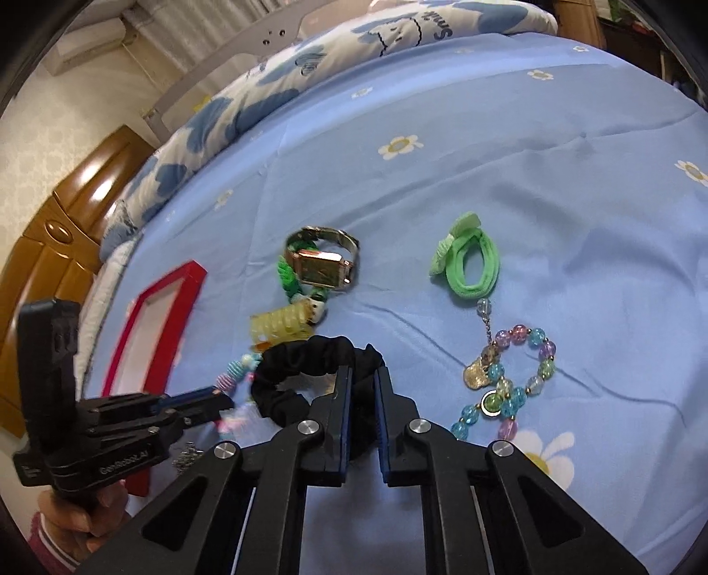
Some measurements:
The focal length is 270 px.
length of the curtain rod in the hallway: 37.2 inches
[request] Report the point-to-point distance between point (309,492) and point (328,169). Tell me briefly.
[reply] roughly 31.0cm
[request] Checking: how far is the gold watch @ (325,262) from my camera right now? Answer in a sentence.
[reply] It's roughly 17.2cm from the lens.
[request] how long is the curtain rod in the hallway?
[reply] 37.2 inches
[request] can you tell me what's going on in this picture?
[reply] a black gripper is reaching over a bed where hair ties, beaded jewellery, a watch and a few other small things are laid out.
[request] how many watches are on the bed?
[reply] just one
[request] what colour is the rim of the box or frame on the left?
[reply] red
